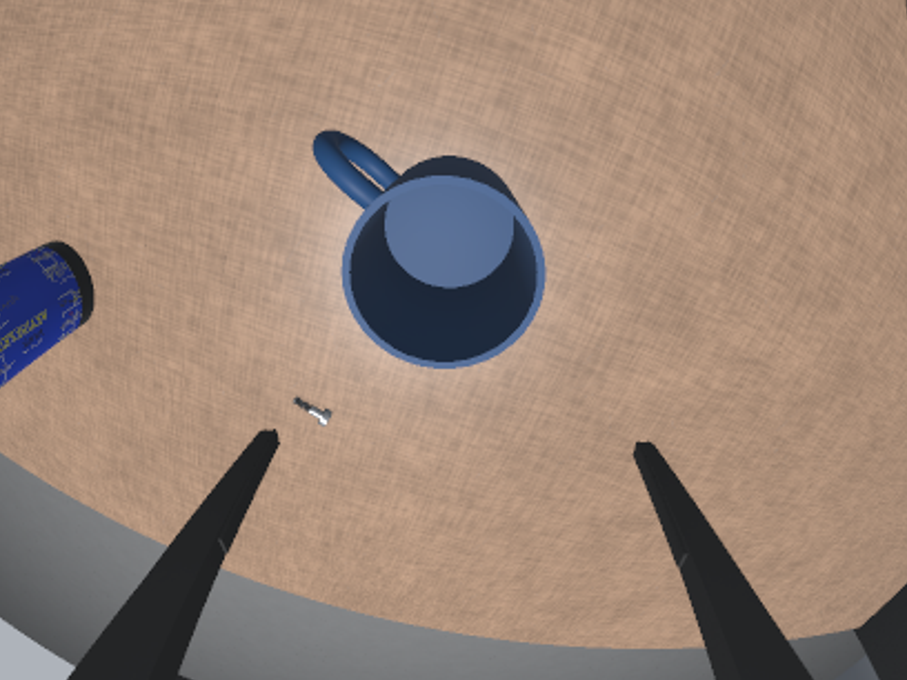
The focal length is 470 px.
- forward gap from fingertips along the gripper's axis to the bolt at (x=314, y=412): 6in.
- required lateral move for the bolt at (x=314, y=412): Left.
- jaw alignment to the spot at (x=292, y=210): Left by 4in, up by 1in.
